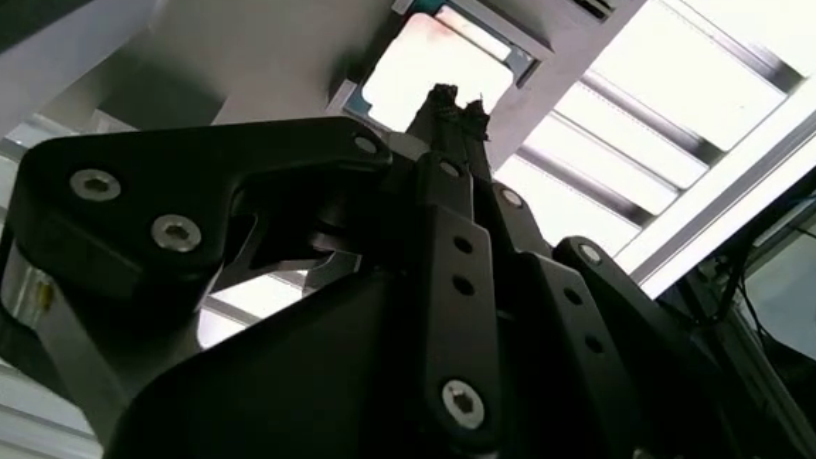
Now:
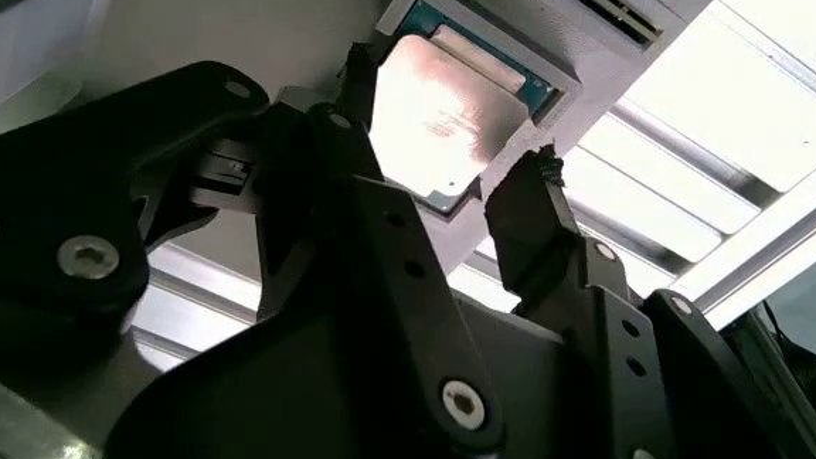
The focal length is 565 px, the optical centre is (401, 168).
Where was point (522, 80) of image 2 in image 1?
[508, 50]
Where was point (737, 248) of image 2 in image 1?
[691, 201]
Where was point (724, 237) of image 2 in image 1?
[680, 192]
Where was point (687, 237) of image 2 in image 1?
[649, 192]
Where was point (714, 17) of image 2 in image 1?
[662, 2]
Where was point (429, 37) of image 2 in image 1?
[434, 15]
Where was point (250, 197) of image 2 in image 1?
moved
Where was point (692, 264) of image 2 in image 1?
[654, 217]
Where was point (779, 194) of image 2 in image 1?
[724, 153]
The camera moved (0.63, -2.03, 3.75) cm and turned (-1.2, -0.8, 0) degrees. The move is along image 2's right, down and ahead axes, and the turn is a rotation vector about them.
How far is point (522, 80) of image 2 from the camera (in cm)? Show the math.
Match in image 1: (508, 50)
Lens distortion: small
Corrected for the turn = (508, 50) rotated by (1.2, 0.8, 0) degrees = (517, 37)
Shift in y = 37 - 80 = -43 px
Pixels from centre = 37 - 168 = -131 px
Depth = (focal length · move down - pixels from centre · move ahead) / shift = (565 · (-2.03) - (-131) · 3.75) / (-43) = (-1146.95 - (-491.25)) / (-43) = -655.7 / (-43) = 15.2 cm
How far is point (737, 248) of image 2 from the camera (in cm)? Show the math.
Match in image 1: (691, 201)
Lens distortion: small
Corrected for the turn = (691, 201) rotated by (1.2, 0.8, 0) degrees = (701, 189)
Shift in y = 189 - 248 = -59 px
Pixels from centre = 189 - 168 = 21 px
Depth = (focal length · move down - pixels from centre · move ahead) / shift = (565 · (-2.03) - 21 · 3.75) / (-59) = (-1146.95 - 78.75) / (-59) = -1225.7 / (-59) = 20.8 cm
